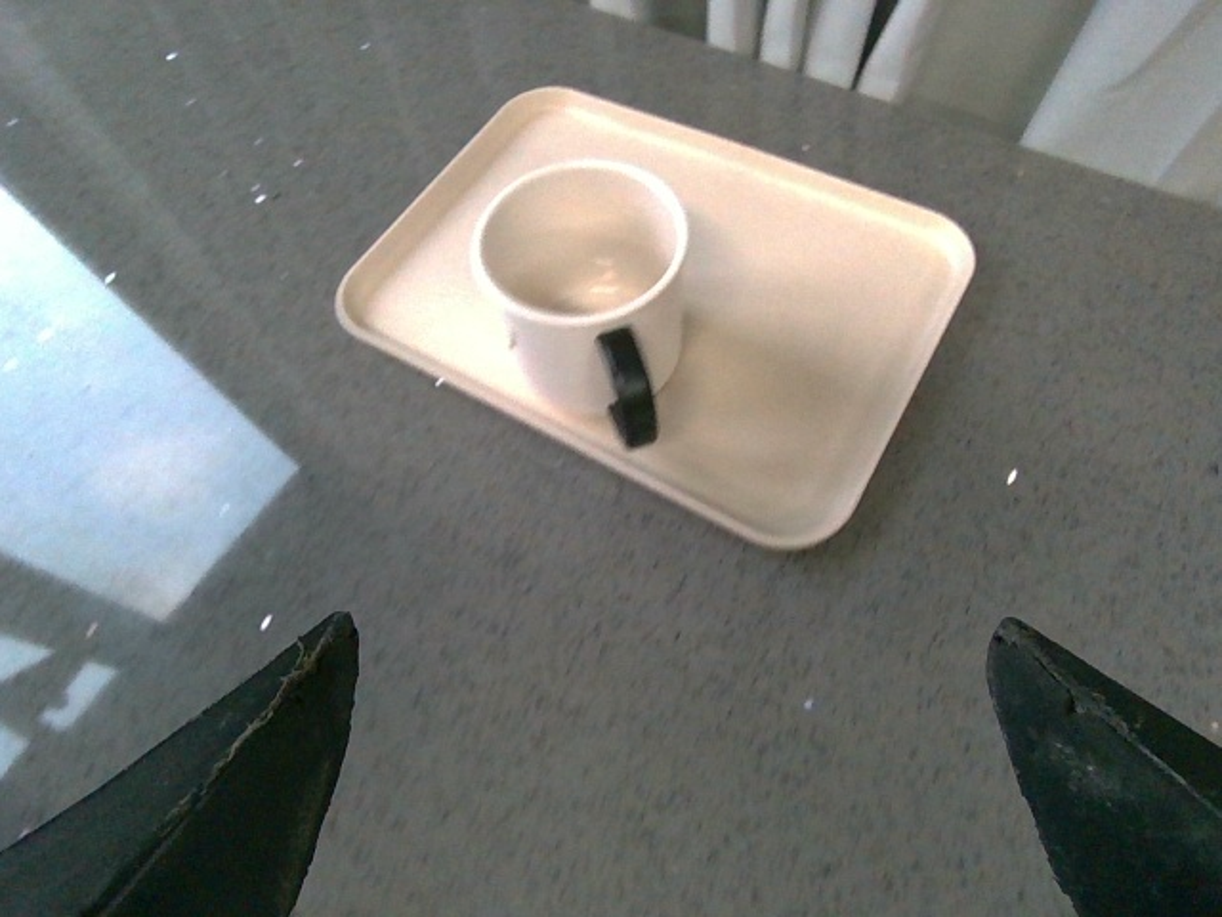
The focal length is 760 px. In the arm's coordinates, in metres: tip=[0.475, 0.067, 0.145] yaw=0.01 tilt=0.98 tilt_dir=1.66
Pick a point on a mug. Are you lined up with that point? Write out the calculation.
Mug: at (579, 249)
Going straight down, the gripper lands at: (690, 768)
Error right in the image ≈ -0.045 m
Error up in the image ≈ 0.224 m
Image right, in the arm's axes = (cos(yaw), sin(yaw)) = (cos(0.01), sin(0.01)) = (1.000, 0.010)
Image up, in the arm's axes = (-sin(yaw), cos(yaw)) = (-0.010, 1.000)
Move = error right × image right + error up × image up = -0.045 × (1.000, 0.010) + 0.224 × (-0.010, 1.000) = (-0.047, 0.224) m
Target = tip + move = (0.475, 0.067) + (-0.047, 0.224) = (0.428, 0.291) m
Distance to move = √((-0.047)² + 0.224²) = 0.229 m
Lined up (within 0.02 m)? 0.229 ≥ 0.02, so no
